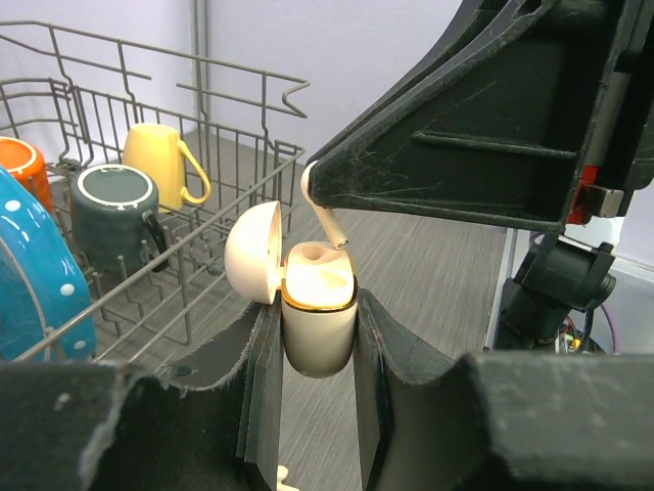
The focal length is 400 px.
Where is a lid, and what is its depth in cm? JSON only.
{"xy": [252, 251], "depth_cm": 10.6}
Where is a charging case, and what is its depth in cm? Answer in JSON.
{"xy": [319, 322], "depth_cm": 10.9}
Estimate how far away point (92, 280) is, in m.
0.448
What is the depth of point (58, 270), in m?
0.241
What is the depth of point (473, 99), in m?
0.118
